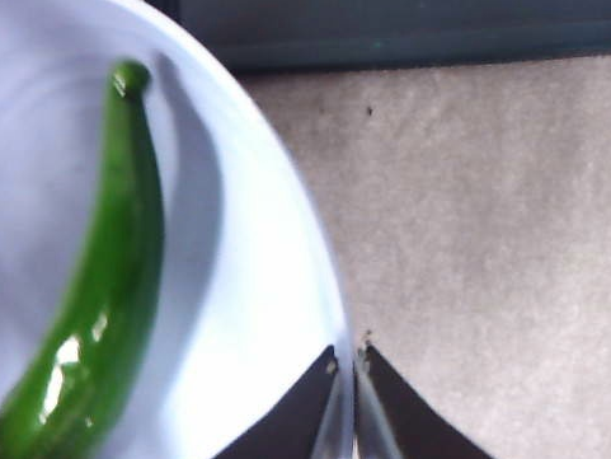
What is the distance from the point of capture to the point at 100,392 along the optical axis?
6.53 inches

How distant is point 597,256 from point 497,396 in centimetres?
6.9

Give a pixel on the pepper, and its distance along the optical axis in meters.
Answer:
(99, 304), 0.163 meters

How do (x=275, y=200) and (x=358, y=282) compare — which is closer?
(x=275, y=200)

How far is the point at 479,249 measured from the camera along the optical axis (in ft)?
0.760

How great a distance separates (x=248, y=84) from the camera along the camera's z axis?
283 millimetres

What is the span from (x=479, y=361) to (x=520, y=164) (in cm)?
8.2

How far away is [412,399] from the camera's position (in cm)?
10.0

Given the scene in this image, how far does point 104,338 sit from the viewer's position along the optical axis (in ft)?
0.535

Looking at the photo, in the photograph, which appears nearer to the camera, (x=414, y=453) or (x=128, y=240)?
(x=414, y=453)

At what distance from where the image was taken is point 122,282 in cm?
16.2

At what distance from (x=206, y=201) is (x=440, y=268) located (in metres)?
0.119

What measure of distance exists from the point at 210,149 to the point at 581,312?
15.4 centimetres

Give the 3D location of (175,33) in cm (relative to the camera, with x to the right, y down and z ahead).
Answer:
(-3.0, -4.5, 13.7)

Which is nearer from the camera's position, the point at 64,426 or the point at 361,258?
the point at 64,426

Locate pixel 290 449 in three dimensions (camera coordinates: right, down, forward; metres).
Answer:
(-0.002, 0.033, 0.084)

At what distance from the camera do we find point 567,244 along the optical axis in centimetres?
21.6

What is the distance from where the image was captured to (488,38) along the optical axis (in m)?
0.226
